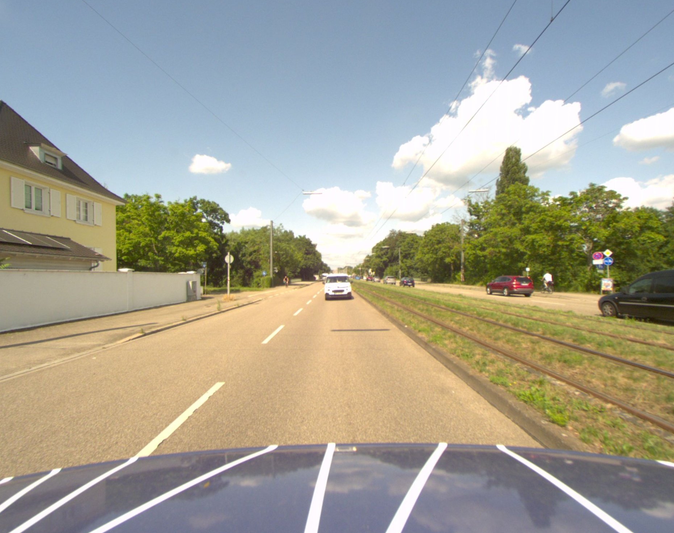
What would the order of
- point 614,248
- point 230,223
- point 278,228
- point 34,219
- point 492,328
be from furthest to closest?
point 278,228 > point 230,223 > point 614,248 > point 34,219 > point 492,328

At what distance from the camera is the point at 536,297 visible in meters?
24.1

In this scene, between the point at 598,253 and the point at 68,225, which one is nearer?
the point at 68,225

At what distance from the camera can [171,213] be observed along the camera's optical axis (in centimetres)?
3459

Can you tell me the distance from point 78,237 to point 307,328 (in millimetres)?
17409

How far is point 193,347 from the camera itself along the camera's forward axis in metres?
8.17

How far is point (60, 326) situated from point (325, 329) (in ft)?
31.3

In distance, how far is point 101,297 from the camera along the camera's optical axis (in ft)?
45.3

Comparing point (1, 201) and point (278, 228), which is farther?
point (278, 228)

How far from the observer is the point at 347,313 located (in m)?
14.2

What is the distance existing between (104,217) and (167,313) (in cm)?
1103

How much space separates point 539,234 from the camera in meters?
29.9

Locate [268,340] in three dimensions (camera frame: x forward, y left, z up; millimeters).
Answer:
(8899, 1876, -2026)

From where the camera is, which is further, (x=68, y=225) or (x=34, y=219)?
(x=68, y=225)

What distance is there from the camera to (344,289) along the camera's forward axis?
2227 cm

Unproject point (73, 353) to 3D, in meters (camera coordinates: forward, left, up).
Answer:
(7.83, 6.40, -2.12)

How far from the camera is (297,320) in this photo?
12594mm

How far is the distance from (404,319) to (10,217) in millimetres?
18782

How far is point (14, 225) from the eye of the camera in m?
15.7

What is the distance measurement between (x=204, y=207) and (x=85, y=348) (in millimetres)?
45333

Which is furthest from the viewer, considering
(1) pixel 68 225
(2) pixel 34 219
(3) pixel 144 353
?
(1) pixel 68 225

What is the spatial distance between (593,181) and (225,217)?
150ft

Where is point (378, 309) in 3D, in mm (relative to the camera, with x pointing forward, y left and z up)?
(14304, -1808, -1879)
